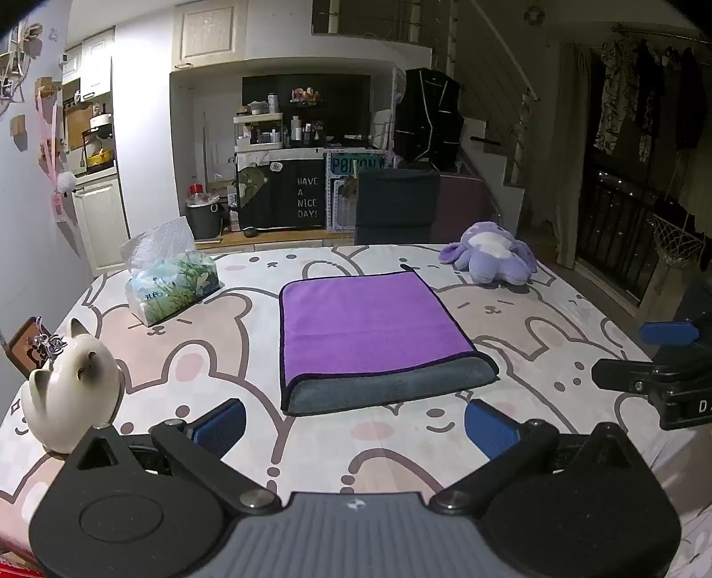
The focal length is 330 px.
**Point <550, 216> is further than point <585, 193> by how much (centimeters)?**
39 centimetres

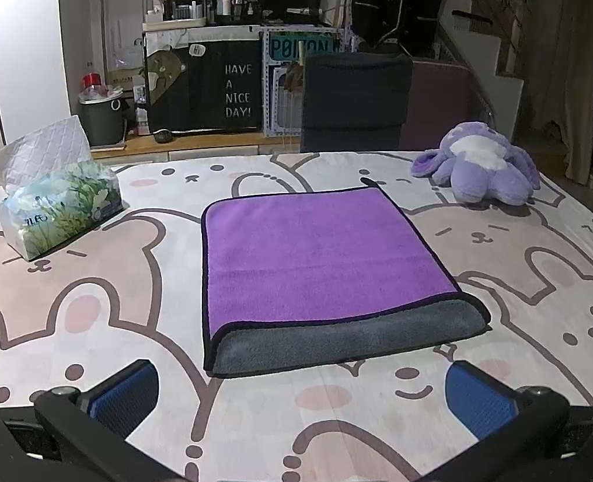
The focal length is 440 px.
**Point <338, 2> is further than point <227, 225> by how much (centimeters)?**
148 centimetres

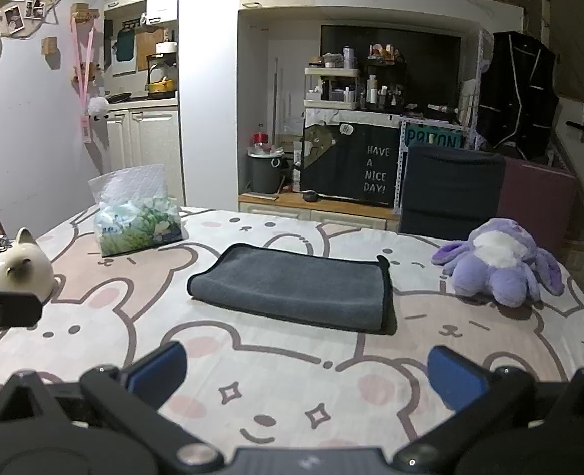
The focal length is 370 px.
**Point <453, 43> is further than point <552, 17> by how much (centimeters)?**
60 centimetres

